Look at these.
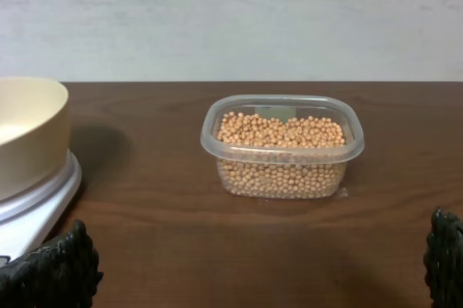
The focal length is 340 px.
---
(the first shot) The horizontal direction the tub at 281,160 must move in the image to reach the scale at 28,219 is left.
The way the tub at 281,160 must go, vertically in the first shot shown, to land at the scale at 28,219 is down.
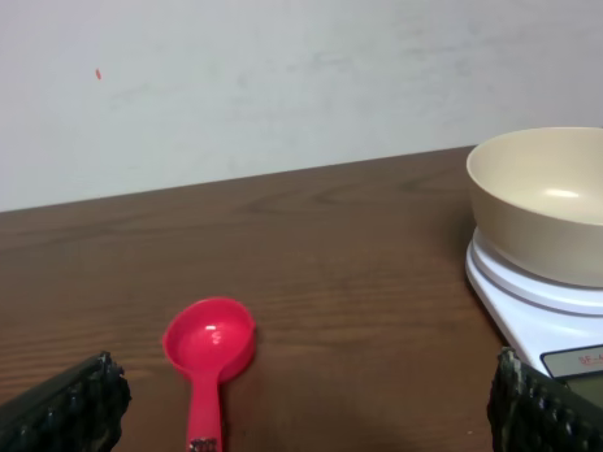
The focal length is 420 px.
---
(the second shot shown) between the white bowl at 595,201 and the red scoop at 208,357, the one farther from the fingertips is the white bowl.
